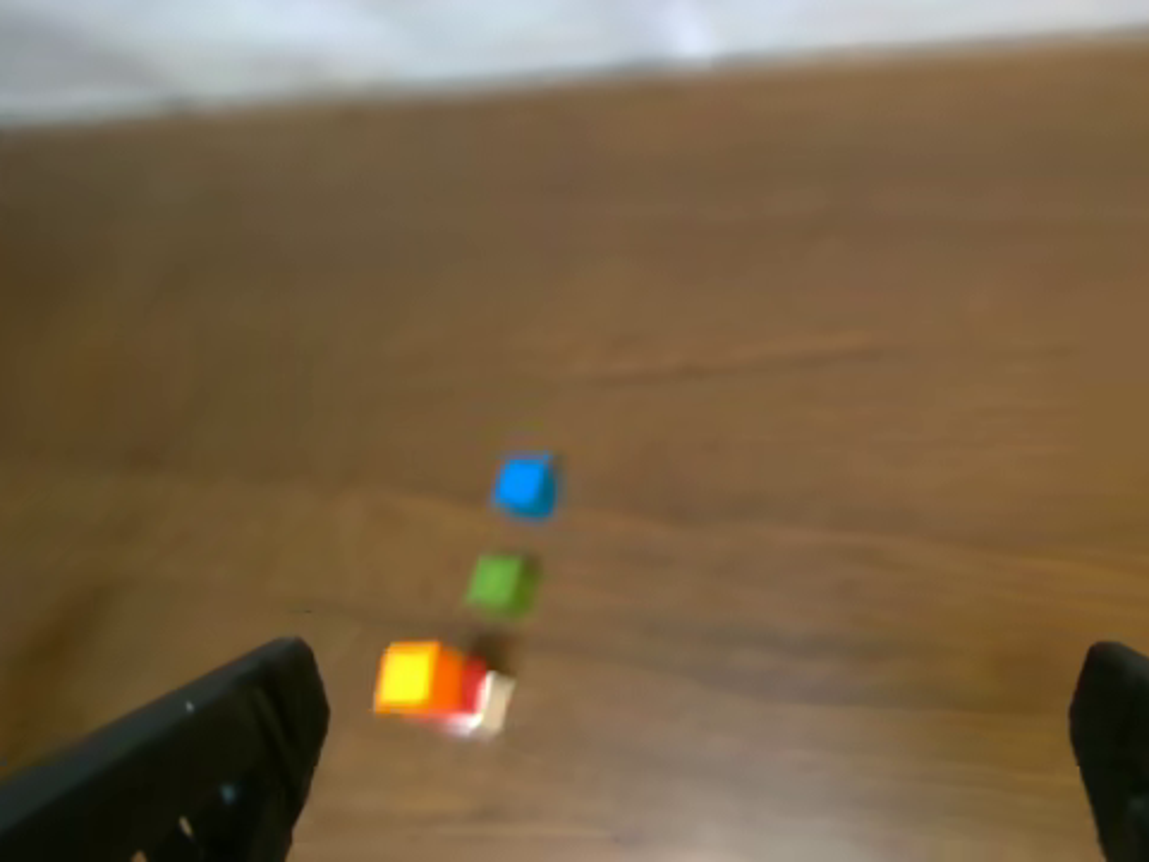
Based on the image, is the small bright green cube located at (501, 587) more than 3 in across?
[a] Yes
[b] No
b

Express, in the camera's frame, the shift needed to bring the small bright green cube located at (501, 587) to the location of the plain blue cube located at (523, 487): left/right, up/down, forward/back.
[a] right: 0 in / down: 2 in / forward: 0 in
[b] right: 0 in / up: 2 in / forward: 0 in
b

